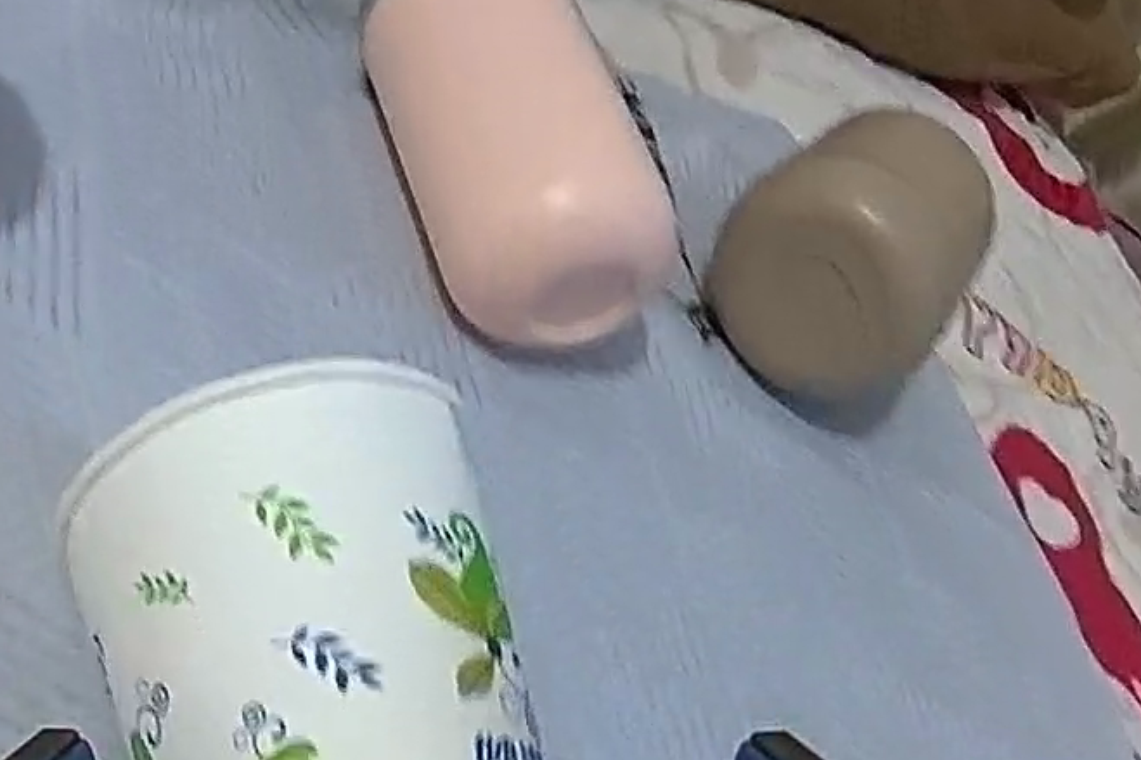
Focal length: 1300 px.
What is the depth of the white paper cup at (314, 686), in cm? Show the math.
Physical size ≈ 5.2 cm
Opposite edges: (129, 735), (511, 635)
Size in the image = √((511 − 129)² + (735 − 635)²) = 395 px
Depth = focal length × physical size / size in the image = 1300 × 5.2 / 395 = 17.1 cm
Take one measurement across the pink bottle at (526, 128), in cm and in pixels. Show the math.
Physical size ≈ 5.9 cm
Opposite edges: (407, 184), (615, 88)
Size in the image = √((615 − 407)² + (184 − 88)²) = 229 px
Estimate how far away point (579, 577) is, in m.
0.302
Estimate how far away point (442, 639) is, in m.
0.164
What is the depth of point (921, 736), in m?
0.339
